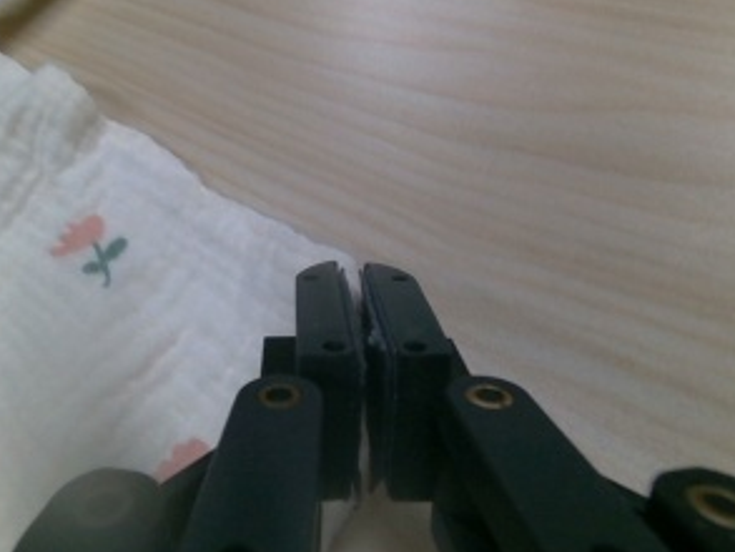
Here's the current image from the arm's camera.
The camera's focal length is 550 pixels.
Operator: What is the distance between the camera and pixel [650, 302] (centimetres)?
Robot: 11.7 centimetres
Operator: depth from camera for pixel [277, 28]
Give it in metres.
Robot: 0.182 metres
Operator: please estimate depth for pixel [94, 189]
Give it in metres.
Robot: 0.150 metres
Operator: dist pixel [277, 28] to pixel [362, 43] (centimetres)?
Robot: 3.3 centimetres
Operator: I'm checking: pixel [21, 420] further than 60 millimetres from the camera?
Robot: Yes
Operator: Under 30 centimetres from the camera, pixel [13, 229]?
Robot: Yes
